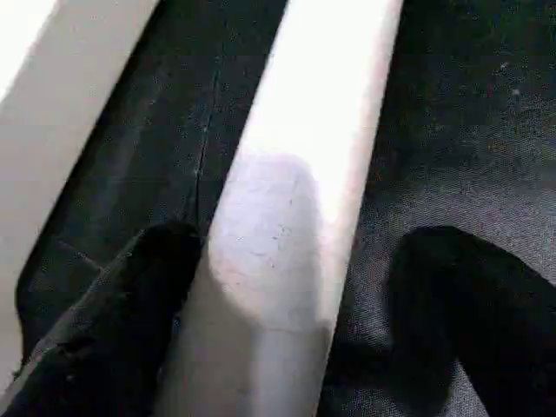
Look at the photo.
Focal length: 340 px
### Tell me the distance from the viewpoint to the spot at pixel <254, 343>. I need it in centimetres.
7.5

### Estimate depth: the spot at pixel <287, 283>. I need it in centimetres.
7.7

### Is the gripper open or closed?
The gripper is open, with its two fingers apart.

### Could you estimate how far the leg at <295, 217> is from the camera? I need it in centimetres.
7.8

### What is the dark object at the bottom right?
It looks like one of the gripper's black fingers.

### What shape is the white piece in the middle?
It is a long, straight bar.

